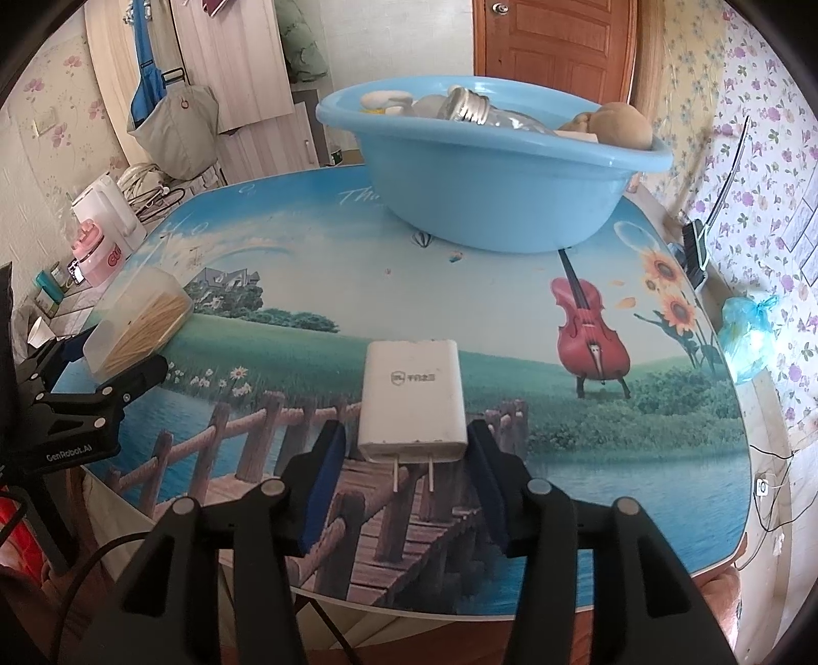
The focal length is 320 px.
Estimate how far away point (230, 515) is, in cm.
6.5
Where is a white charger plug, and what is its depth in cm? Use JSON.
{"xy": [413, 412], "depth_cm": 10.6}
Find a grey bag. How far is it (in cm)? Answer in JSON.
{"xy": [177, 135], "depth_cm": 55.1}
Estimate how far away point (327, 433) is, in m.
0.102
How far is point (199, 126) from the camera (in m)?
0.593
